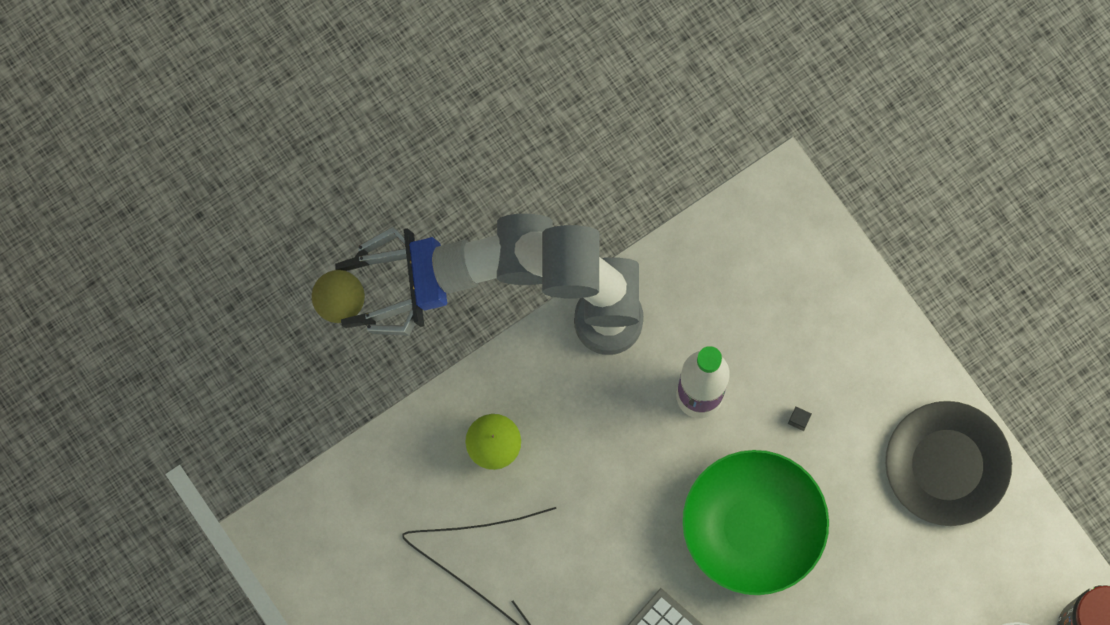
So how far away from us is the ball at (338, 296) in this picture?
12.5 ft
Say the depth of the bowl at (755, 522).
12.9 ft
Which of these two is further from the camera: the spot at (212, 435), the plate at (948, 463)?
the spot at (212, 435)
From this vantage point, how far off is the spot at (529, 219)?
12.3 ft
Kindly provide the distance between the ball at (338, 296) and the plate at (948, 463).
2.7 ft
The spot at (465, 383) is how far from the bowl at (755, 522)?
1.4 ft
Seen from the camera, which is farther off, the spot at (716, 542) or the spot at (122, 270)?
the spot at (122, 270)
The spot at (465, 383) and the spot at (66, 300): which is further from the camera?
the spot at (66, 300)
